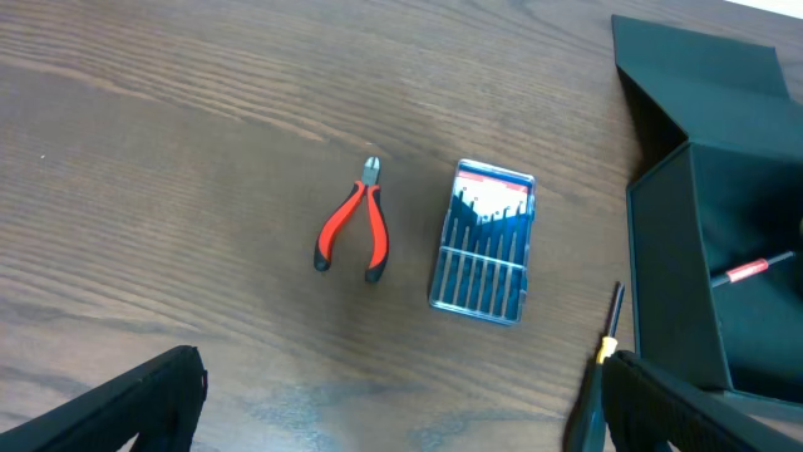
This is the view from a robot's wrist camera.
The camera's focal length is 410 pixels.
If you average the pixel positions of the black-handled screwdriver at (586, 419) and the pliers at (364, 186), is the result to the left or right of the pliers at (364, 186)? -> Right.
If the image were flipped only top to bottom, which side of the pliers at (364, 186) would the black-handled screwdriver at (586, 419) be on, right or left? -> Right.
